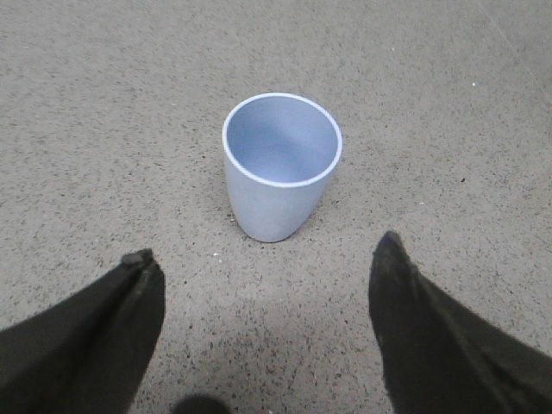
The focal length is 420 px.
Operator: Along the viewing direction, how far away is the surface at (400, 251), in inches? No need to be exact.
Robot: The depth is 4 in.
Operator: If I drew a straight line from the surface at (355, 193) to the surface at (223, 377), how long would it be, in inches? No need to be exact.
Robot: My estimate is 7 in.
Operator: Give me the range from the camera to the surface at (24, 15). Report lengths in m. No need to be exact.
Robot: Depth: 0.48 m.
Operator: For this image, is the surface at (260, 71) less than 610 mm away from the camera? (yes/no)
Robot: yes
